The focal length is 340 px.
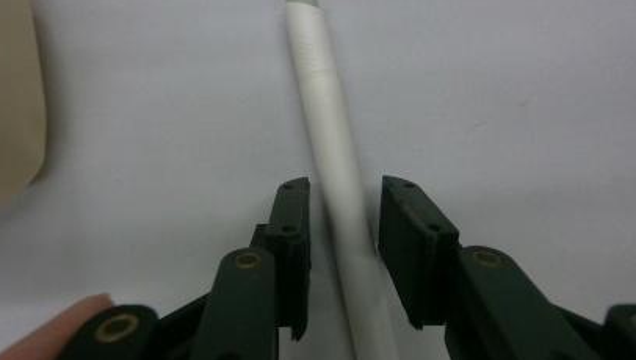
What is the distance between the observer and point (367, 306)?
9.5 cm

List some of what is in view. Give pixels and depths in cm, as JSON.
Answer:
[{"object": "white pen", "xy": [336, 174], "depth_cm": 10.7}, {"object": "cup wall", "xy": [13, 94], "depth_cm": 9.0}]

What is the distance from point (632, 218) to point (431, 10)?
10.1 cm

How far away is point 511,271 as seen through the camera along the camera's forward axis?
0.062 metres

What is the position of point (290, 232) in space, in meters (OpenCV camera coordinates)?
(-0.006, 0.011, 0.072)

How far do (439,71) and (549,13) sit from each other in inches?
1.83

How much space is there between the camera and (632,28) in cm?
12.2

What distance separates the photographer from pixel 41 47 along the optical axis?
11.3 centimetres

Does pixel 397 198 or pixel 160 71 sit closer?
pixel 397 198

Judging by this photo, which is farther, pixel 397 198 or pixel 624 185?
pixel 624 185

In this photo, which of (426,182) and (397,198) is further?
(426,182)

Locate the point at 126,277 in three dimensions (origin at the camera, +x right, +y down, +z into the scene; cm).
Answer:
(-6.2, 3.2, 10.9)

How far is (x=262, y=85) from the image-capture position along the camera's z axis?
0.115 meters

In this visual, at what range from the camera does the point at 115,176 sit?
0.111m

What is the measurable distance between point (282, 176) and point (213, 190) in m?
0.023

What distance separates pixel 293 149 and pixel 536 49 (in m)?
0.093

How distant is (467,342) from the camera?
2.43 inches

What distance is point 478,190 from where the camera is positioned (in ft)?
0.380
